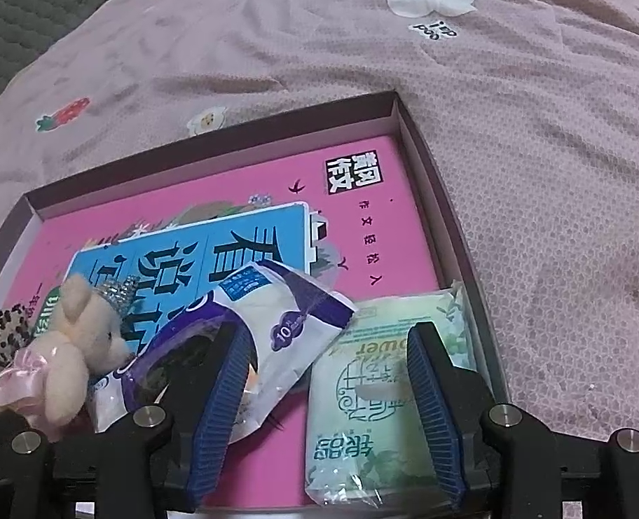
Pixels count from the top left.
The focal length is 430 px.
The depth at the surface at column 422, row 490 is 0.106 m.
The surface at column 178, row 159 sits deeper in the scene than the green-and-white tissue pack at column 382, row 393, by 0.147 m.
The segment joining the surface at column 196, row 347 and the surface at column 298, row 218 has a length of 0.098 m.
